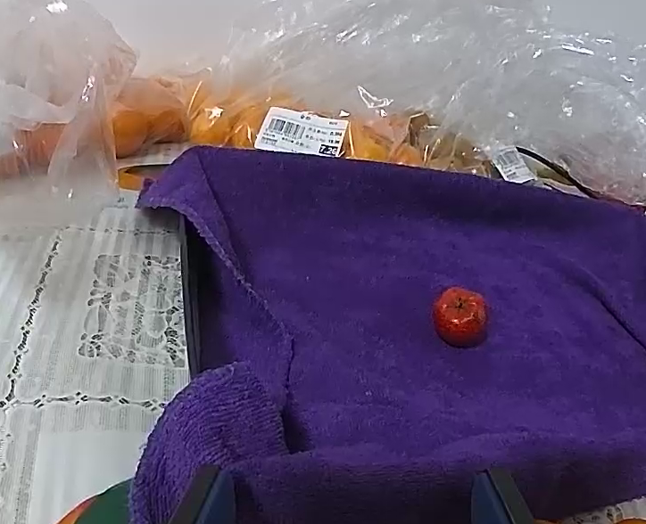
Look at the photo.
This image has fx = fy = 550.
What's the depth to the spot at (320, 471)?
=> 12.6 cm
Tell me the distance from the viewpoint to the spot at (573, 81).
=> 45.1 cm
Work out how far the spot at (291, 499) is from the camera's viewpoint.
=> 12.3 cm
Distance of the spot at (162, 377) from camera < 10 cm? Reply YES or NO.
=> NO
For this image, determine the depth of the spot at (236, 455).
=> 12.9 cm
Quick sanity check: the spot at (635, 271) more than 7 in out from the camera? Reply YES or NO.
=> YES
